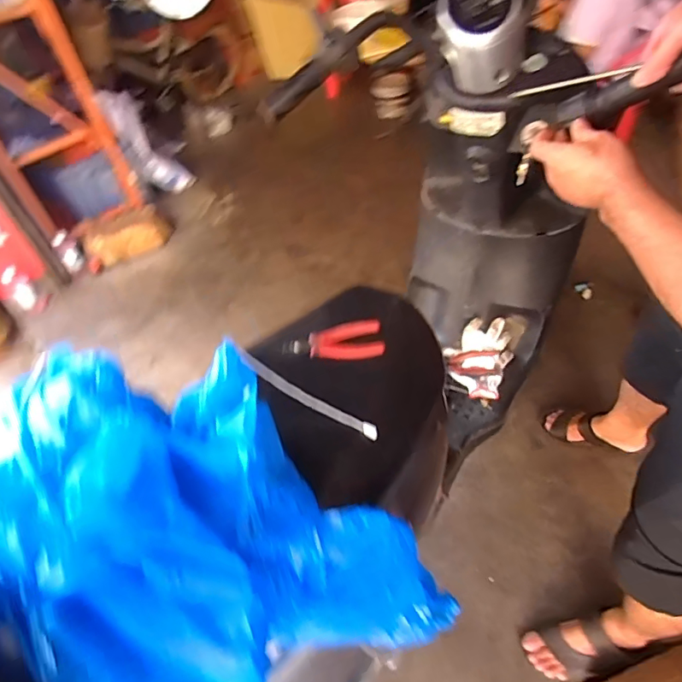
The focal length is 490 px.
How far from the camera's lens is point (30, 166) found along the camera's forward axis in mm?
2111

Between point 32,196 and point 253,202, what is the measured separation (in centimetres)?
98.0

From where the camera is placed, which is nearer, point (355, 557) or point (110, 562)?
point (110, 562)

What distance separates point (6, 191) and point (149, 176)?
722mm

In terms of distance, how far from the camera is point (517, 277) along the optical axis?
1.09 metres

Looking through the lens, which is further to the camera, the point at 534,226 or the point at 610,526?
the point at 610,526

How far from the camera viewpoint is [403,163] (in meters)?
2.74

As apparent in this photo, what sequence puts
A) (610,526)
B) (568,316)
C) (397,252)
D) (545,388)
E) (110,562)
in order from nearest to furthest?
(110,562), (610,526), (545,388), (568,316), (397,252)

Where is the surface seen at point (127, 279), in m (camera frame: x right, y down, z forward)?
(-0.979, -0.284, 2.243)

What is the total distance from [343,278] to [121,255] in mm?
1055

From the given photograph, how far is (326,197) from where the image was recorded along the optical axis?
2.63 meters

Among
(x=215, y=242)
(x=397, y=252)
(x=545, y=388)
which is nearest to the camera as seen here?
(x=545, y=388)

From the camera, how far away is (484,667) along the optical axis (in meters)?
1.01

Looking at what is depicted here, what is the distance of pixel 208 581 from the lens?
13.11 inches

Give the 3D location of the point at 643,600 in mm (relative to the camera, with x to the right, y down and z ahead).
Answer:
(442, 380, 715)

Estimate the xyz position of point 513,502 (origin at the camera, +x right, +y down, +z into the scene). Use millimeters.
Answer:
(446, 419, 1265)

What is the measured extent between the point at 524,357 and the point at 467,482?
388 millimetres

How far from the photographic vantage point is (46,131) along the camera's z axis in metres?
2.11

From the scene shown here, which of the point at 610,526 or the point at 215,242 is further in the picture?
the point at 215,242

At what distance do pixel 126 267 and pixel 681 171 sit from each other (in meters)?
2.33

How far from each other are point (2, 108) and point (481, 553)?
2.39 meters

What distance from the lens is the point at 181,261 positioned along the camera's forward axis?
7.490ft

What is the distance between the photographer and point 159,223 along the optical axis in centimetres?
230.9
